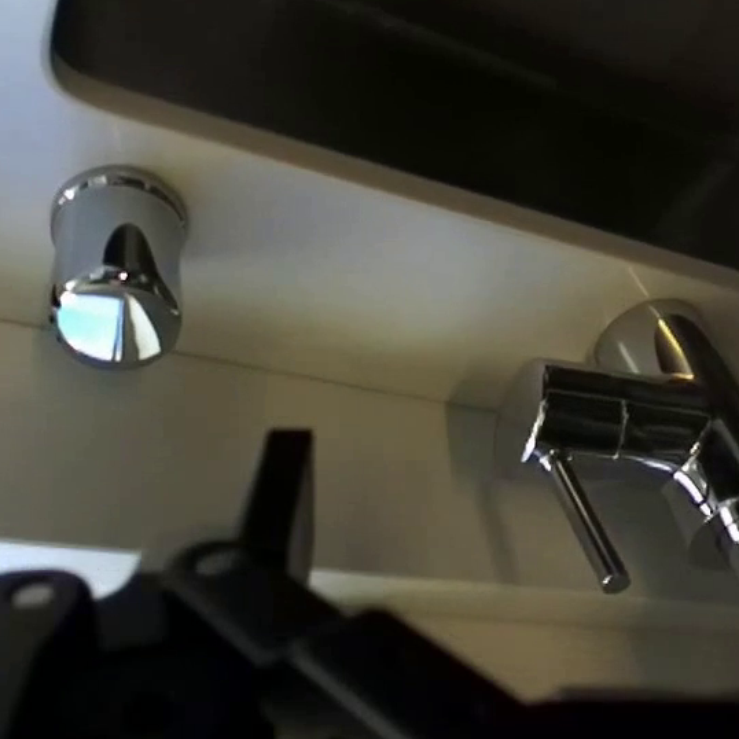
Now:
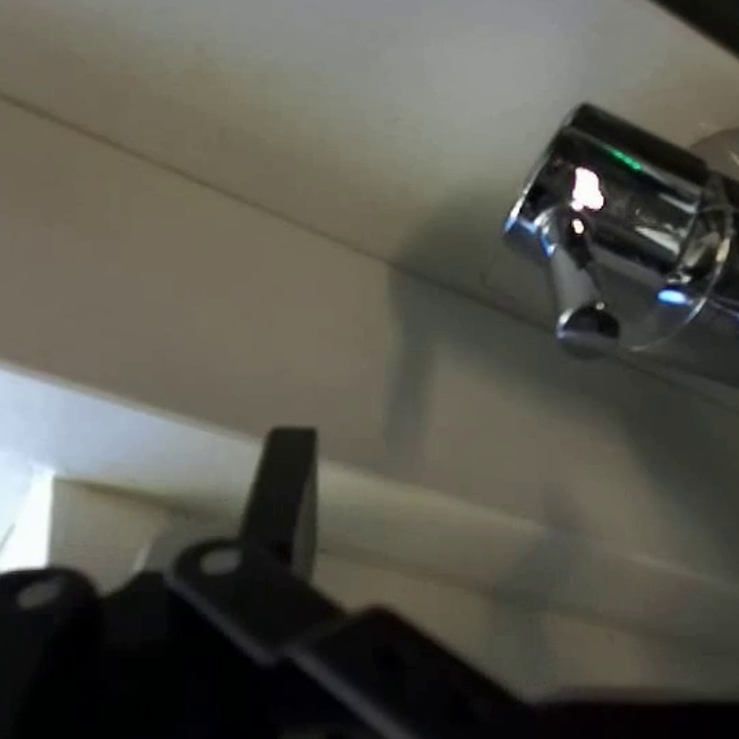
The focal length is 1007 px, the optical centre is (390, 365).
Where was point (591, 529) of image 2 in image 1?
[564, 576]
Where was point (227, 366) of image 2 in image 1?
[355, 519]
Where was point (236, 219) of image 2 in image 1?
[345, 398]
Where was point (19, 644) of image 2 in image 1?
on the gripper
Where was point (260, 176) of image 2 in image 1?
[356, 368]
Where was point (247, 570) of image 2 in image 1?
on the gripper
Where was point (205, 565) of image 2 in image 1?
on the gripper
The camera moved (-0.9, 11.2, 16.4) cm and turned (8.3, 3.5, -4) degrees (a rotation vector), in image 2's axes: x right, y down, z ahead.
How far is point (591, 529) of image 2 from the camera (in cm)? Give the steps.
Match in image 1: (564, 576)
Lens distortion: small
With the camera's turn undone = (564, 576) rotated by (-8.3, -3.5, 4) degrees = (486, 742)
Disparity in y = 742 − 529 = 213 px
Pixels from centre = 742 − 365 = 377 px
Depth = (focal length × move down − pixels from centre × move ahead) / disparity = (1007 × 11.2 − 377 × 16.4) / 213 = (11278.4 − 6182.8) / 213 = 5095.6 / 213 = 23.9 cm
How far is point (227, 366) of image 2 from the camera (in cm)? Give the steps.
Match in image 1: (355, 519)
Lens distortion: small
With the camera's turn undone = (355, 519) rotated by (-8.3, -3.5, 4) degrees = (275, 669)
Disparity in y = 669 − 366 = 303 px
Pixels from centre = 669 − 365 = 304 px
Depth = (focal length × move down − pixels from centre × move ahead) / disparity = (1007 × 11.2 − 304 × 16.4) / 303 = (11278.4 − 4985.6) / 303 = 6292.8 / 303 = 20.8 cm
